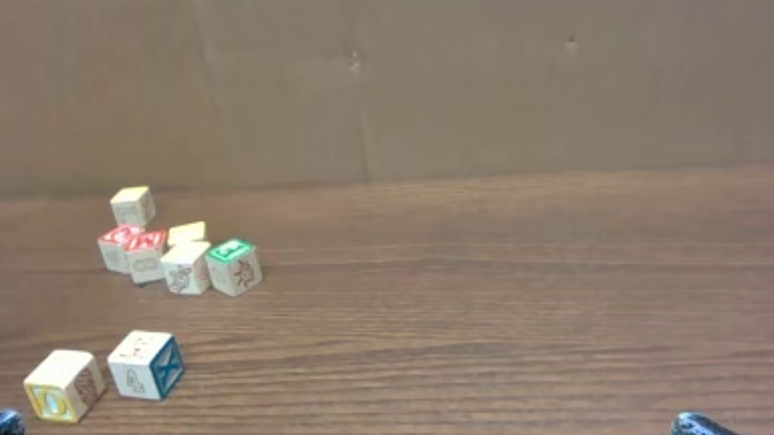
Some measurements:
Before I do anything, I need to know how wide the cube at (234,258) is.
around 3.8 cm
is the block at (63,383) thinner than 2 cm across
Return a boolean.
false
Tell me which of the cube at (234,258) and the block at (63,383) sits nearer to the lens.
the block
